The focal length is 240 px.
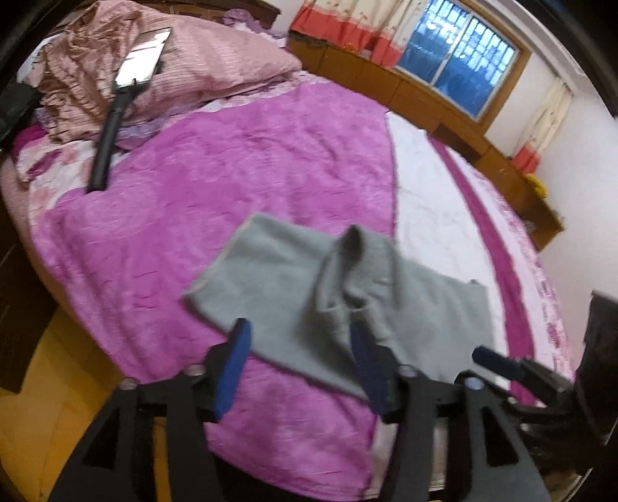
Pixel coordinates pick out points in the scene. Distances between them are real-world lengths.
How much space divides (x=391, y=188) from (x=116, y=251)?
459mm

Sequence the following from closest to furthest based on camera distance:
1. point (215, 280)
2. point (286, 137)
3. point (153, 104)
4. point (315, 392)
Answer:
point (315, 392) → point (215, 280) → point (153, 104) → point (286, 137)

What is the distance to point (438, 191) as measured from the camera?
527 mm

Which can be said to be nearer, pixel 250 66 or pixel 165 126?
pixel 165 126

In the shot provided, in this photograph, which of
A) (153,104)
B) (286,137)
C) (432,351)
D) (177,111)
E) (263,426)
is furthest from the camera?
(286,137)

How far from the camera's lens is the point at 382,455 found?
0.457 feet

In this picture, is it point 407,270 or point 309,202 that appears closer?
point 407,270

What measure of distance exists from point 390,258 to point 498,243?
573mm

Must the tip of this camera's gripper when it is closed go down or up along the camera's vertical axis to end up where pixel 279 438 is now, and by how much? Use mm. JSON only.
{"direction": "down", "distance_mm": 83}

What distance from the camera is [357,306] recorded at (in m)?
0.191

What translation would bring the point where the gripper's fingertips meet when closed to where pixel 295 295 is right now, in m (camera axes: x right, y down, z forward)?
(-0.003, -0.008, 0.067)

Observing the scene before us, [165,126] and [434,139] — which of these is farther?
[434,139]

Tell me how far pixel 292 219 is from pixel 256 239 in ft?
0.209

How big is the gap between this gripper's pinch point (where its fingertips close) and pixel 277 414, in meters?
0.070

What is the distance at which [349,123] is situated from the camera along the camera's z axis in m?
0.608

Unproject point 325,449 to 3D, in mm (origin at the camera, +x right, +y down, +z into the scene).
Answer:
(20, 134, 131)

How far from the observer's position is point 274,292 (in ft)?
0.633

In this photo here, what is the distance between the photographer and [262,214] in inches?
9.21

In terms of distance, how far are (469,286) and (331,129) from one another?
1.530 ft

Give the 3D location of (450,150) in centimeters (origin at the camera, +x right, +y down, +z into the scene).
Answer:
(99.6, -73.5, 118.5)

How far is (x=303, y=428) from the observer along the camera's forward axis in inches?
5.38

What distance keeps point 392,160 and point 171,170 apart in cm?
51.2

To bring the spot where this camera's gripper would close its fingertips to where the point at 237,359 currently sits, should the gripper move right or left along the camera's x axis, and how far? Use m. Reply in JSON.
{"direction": "left", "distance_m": 0.025}

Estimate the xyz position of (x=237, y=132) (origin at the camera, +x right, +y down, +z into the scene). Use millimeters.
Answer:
(-105, -225, 355)

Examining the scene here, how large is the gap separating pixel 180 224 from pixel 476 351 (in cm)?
29.1

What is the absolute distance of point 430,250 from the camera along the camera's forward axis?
336 mm

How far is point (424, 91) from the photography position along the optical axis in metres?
1.543
